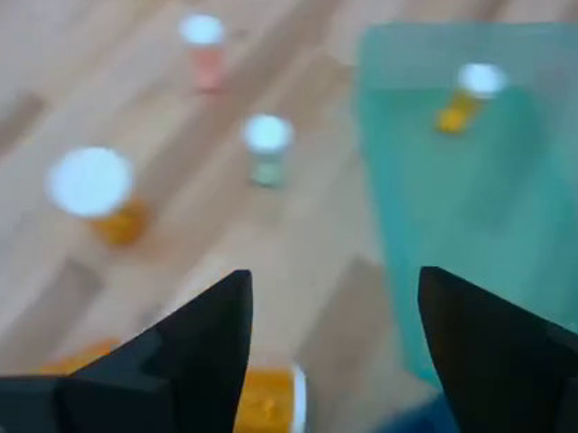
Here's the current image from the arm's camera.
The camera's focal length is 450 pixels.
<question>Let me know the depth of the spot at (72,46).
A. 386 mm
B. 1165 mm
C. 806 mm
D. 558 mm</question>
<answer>A. 386 mm</answer>
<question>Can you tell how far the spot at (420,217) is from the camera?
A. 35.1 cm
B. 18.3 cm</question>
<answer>A. 35.1 cm</answer>
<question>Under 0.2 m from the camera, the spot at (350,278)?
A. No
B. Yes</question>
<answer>A. No</answer>
